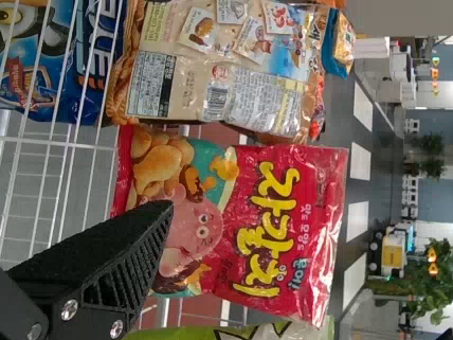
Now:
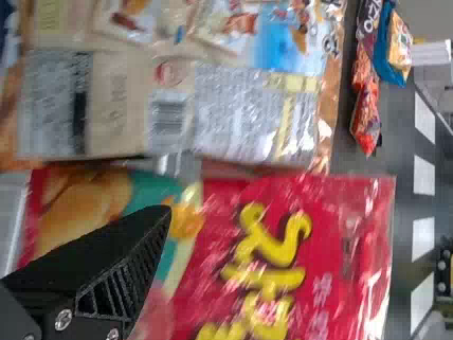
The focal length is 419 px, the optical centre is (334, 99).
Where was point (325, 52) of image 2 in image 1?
[309, 67]
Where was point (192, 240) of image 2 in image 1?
[234, 180]
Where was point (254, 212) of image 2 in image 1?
[267, 165]
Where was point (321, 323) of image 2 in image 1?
[305, 229]
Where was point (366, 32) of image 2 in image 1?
hidden
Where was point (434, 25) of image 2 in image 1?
[375, 24]
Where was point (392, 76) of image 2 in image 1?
[336, 69]
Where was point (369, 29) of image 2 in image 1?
hidden
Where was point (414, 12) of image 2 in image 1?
[358, 11]
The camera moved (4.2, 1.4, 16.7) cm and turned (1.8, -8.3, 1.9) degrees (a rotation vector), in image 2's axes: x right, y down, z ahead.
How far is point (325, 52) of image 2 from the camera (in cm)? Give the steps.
Match in image 1: (309, 67)
Lens distortion: small
Corrected for the turn = (309, 67) rotated by (-1.8, 8.3, -1.9) degrees = (369, 80)
Parallax in x = 369 − 325 = 44 px
Pixels from centre = 369 − 334 = 35 px
Depth = (focal length × move right − pixels from centre × move ahead) ÷ parallax = (419 × 4.2 − 35 × 16.7) ÷ 44 = (1759.8 − 584.5) ÷ 44 = 1175.3 ÷ 44 = 26.7 cm
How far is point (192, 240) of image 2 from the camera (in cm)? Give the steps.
Match in image 1: (234, 180)
Lens distortion: small
Corrected for the turn = (234, 180) rotated by (-1.8, 8.3, -1.9) degrees = (299, 194)
Parallax in x = 299 − 192 = 107 px
Pixels from centre = 299 − 334 = -35 px
Depth = (focal length × move right − pixels from centre × move ahead) ÷ parallax = (419 × 4.2 − (-35) × 16.7) ÷ 107 = (1759.8 − (-584.5)) ÷ 107 = 2344.3 ÷ 107 = 21.9 cm
